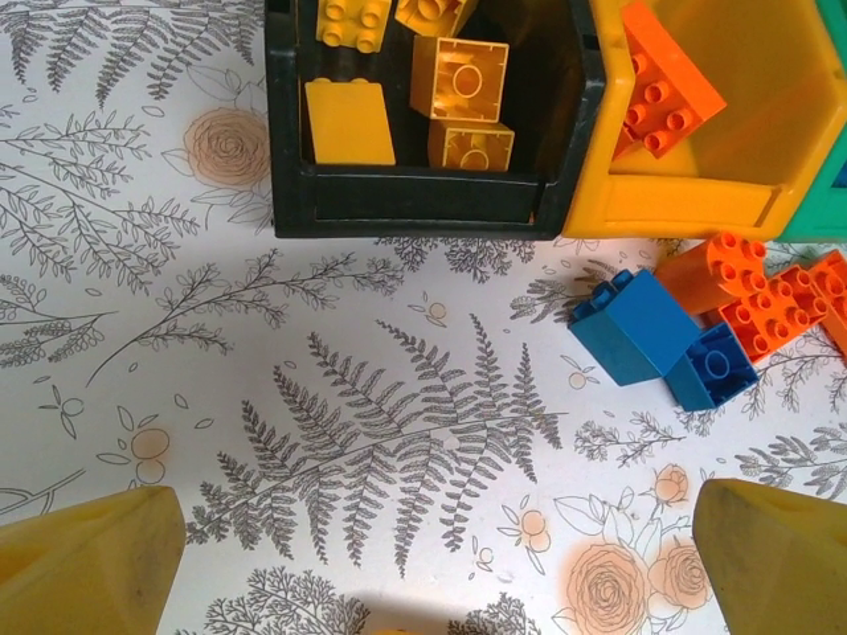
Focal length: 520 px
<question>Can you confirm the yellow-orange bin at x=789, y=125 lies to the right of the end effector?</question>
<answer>Yes</answer>
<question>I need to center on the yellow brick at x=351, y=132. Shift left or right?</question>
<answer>That's left.</answer>
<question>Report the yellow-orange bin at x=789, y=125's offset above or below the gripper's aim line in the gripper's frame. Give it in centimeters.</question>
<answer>Shift 4.9 cm up.</answer>
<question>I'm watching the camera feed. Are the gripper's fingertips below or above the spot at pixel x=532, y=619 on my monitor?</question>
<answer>In the frame, the gripper's fingertips are above the spot at pixel x=532, y=619.</answer>
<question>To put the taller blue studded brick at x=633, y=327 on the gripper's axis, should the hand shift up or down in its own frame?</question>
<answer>The gripper should go down.</answer>
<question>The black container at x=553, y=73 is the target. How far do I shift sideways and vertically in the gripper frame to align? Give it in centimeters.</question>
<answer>It's 4.8 cm to the right and 7.1 cm up.</answer>
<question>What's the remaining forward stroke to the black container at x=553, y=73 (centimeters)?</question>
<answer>The black container at x=553, y=73: 15.8 cm.</answer>
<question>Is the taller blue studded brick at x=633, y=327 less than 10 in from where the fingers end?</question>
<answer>Yes</answer>
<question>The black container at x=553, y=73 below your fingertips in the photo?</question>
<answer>No.</answer>
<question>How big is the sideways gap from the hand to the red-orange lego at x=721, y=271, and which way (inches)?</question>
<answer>I'd say 5.0 in to the right.</answer>
